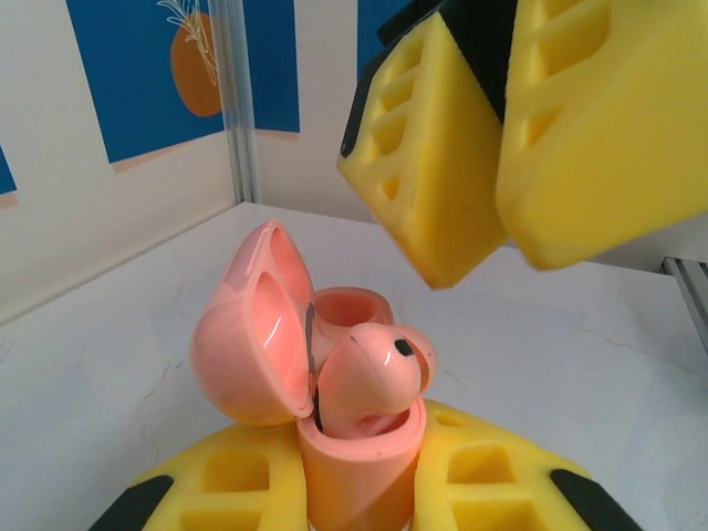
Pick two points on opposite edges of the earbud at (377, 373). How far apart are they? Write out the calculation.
Actual size ≈ 1.9 cm
Edge pixels: (377, 324), (377, 434)
Apparent size = 434 − 324 = 110 px
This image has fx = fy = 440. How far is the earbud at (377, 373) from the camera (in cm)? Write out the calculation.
Depth = focal length × actual size ÷ apparent size = 440 × 1.9 ÷ 110 = 7.6 cm
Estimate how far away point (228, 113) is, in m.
0.801
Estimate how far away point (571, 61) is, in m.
0.067
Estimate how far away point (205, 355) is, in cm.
7.0
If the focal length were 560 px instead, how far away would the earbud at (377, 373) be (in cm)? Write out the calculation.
Depth = focal length × actual size ÷ apparent size = 560 × 1.9 ÷ 110 = 9.7 cm
